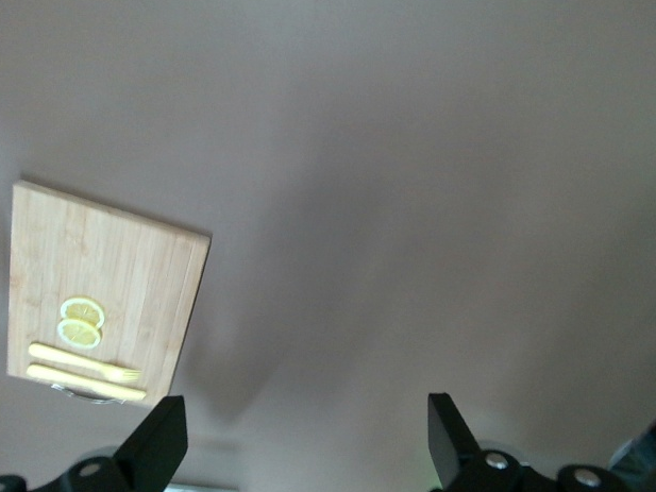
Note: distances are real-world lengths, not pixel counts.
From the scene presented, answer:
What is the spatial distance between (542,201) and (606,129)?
11.0 cm

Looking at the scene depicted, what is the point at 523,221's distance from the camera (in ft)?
1.805

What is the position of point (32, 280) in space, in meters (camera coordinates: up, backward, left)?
(-0.047, -0.565, 0.405)

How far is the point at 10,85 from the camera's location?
46.5cm

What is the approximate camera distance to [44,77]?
1.511 feet

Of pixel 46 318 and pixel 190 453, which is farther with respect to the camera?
pixel 190 453

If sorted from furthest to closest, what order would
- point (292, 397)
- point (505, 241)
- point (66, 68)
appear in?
point (292, 397), point (505, 241), point (66, 68)

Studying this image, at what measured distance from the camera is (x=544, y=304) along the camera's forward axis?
2.017 ft

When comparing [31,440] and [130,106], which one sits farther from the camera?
[31,440]

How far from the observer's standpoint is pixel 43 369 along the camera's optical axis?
643 millimetres

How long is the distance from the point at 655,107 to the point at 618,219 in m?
0.146

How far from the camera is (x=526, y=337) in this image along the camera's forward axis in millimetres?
645

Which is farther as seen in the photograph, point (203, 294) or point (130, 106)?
point (203, 294)

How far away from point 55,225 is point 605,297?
0.781 meters

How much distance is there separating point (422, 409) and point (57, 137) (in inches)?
26.84

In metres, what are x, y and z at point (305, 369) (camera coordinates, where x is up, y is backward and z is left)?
(-0.201, -0.668, 0.036)

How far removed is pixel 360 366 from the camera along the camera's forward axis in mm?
666

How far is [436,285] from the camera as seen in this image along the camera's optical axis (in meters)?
0.595

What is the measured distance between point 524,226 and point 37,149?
0.626 meters

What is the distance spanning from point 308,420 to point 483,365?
0.316 m

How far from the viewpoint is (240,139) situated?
1.629ft

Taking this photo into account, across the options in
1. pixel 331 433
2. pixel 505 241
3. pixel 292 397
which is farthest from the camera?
pixel 331 433

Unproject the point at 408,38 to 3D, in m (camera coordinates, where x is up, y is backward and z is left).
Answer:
(0.226, -0.447, -0.088)
